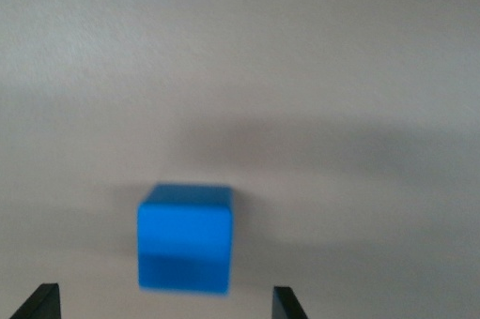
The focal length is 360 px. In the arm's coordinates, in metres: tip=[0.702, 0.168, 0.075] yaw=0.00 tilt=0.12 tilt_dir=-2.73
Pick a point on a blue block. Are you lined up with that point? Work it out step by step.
Blue block: at (184, 220)
Spot straight below the gripper: (178, 267)
Gap right in the image ≈ 0.004 m
Gap up in the image ≈ 0.027 m
Image right, in the arm's axes = (cos(yaw), sin(yaw)) = (cos(0.00), sin(0.00)) = (1.000, 0.000)
Image up, in the arm's axes = (-sin(yaw), cos(yaw)) = (0.000, 1.000)
Move = gap right * image right + gap up * image up = 0.004 * (1.000, 0.000) + 0.027 * (0.000, 1.000) = (0.004, 0.027) m
Target = tip + move = (0.702, 0.168) + (0.004, 0.027) = (0.706, 0.195) m
Distance to move = sqrt(0.004^2 + 0.027^2) = 0.027 m
Lined up (within 0.02 m)? 0.027 >= 0.02, so no
